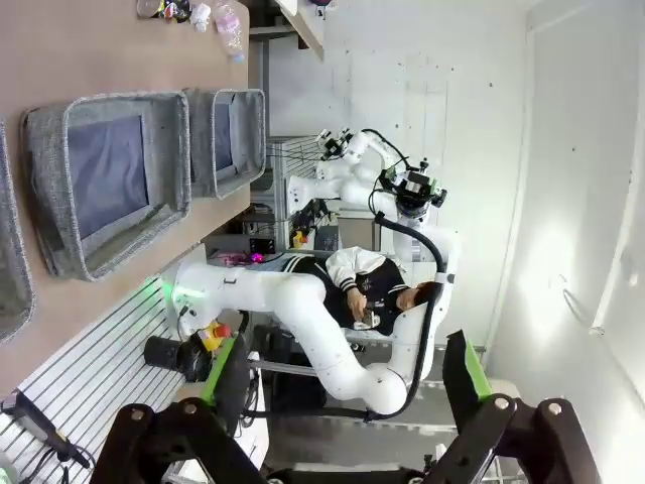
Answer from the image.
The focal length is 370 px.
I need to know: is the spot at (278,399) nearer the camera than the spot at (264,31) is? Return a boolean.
False

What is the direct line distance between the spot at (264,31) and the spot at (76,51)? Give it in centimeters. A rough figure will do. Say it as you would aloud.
Two hundred forty centimetres.

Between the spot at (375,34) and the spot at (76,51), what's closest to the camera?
The spot at (76,51).

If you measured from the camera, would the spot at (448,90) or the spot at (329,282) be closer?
The spot at (329,282).

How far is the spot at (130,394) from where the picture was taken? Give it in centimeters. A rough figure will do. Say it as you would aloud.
Seventy-four centimetres.

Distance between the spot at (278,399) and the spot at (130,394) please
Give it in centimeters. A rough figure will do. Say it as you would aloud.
Two hundred thirty-three centimetres.

